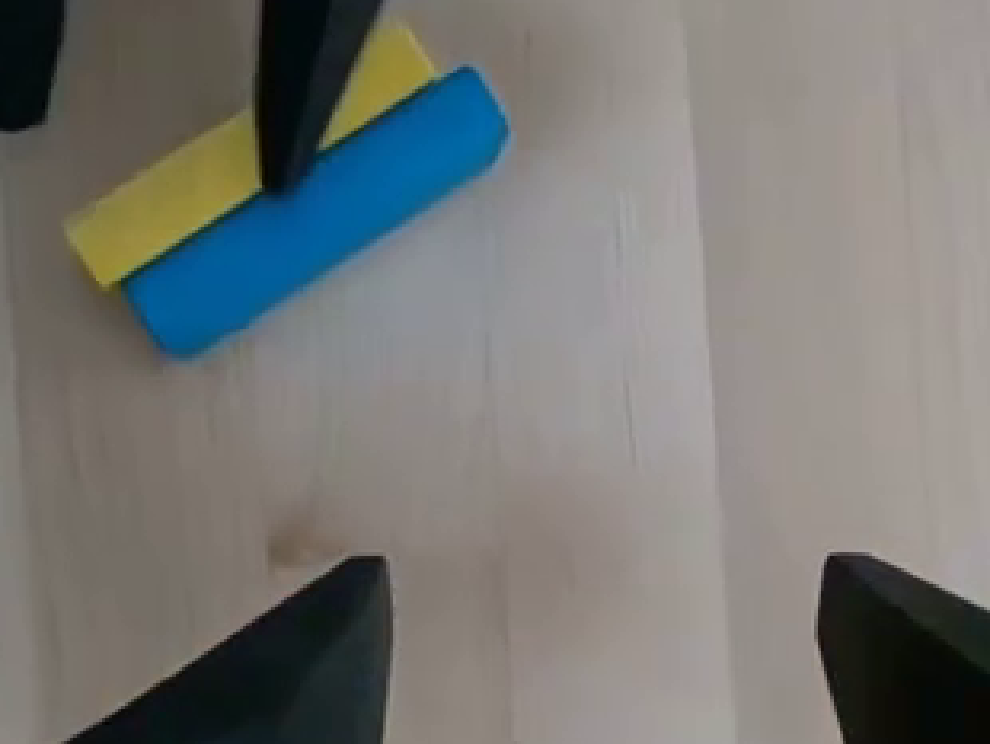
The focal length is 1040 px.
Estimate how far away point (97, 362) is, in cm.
20.5
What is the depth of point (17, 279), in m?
0.20
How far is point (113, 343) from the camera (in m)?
0.20
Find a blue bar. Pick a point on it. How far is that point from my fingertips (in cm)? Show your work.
Where the fingertips would meet: at (596, 623), depth: about 10.9 cm
Blue bar: at (423, 151), depth: about 18.8 cm
Ahead = object depth - fingertip depth = 18.8 - 10.9 = 7.9 cm
Right of the fingertips: about -2.4 cm
Down from the fingertips: about -7.2 cm
Distance = sqrt(ahead^2 + right^2 + down^2) = sqrt(7.9^2 + (-2.4)^2 + (-7.2)^2) = 11.0 cm
